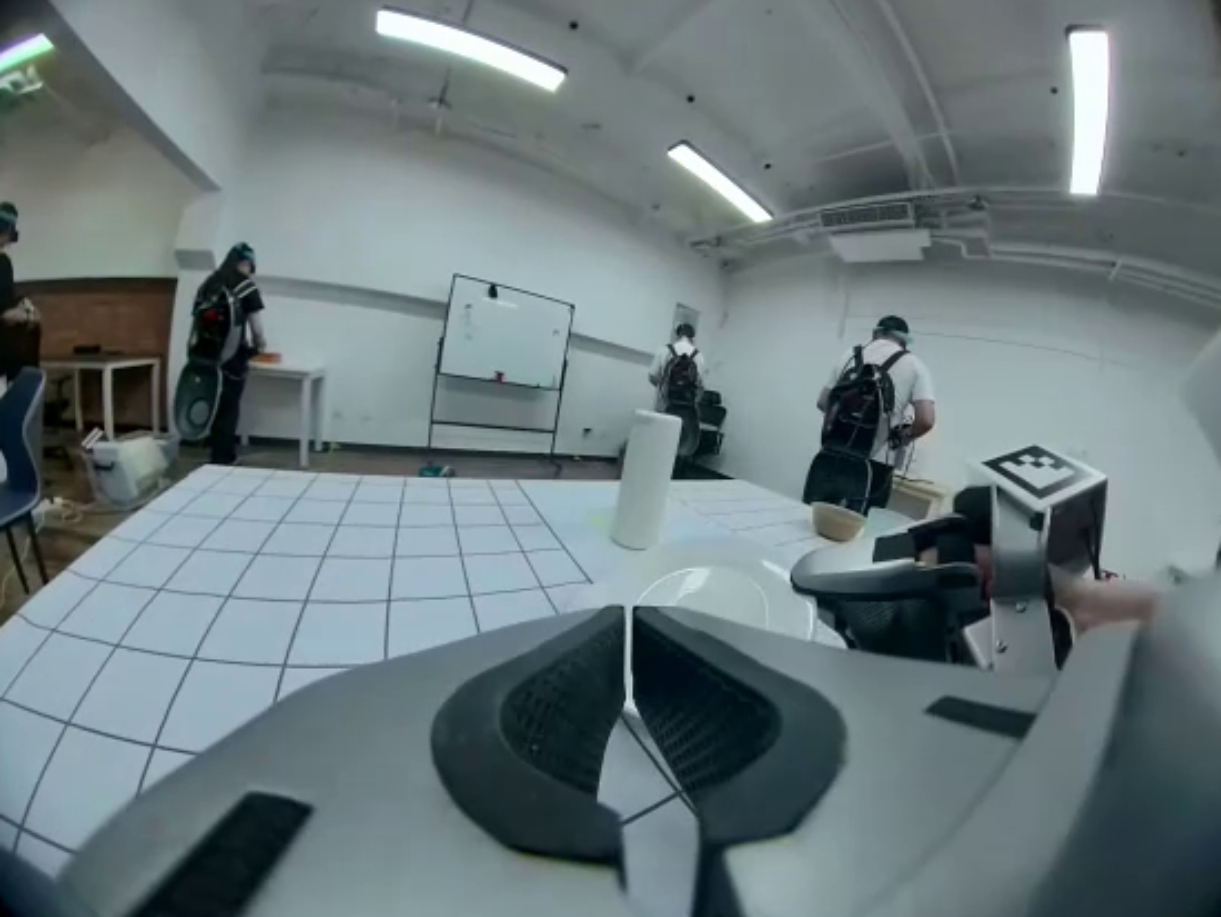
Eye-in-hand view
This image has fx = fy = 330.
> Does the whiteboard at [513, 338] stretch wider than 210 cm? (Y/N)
N
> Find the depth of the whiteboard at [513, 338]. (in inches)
121.2 in
